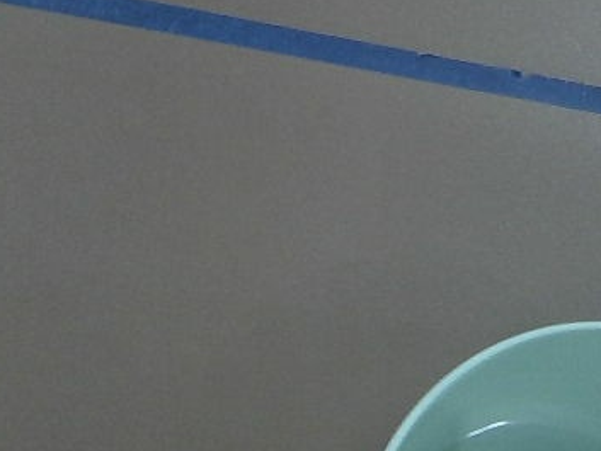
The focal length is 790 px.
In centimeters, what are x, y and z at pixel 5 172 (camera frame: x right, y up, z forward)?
(-7.7, 1.4, 21.1)

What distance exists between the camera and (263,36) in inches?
9.36

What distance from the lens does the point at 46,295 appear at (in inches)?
7.96

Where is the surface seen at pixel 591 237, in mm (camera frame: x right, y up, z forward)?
(87, -4, 232)

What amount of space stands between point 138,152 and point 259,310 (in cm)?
5.5

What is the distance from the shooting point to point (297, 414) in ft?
0.661

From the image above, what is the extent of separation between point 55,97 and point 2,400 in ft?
0.270

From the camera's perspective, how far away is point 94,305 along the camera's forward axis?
0.666 feet

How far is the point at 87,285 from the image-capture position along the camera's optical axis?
0.671ft

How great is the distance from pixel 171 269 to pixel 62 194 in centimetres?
3.5

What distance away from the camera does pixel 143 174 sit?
0.217 meters

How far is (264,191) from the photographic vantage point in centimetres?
22.1

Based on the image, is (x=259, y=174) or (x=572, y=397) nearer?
(x=572, y=397)

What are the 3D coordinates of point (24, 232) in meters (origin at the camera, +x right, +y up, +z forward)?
(-0.071, -0.002, 0.207)

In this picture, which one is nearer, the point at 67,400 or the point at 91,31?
the point at 67,400

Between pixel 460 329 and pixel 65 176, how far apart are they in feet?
0.375

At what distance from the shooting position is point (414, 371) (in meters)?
0.210

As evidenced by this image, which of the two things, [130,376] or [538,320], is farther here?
[538,320]

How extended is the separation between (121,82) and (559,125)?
0.434 feet

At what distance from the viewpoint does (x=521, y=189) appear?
23.4cm

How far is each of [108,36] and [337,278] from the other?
95 mm
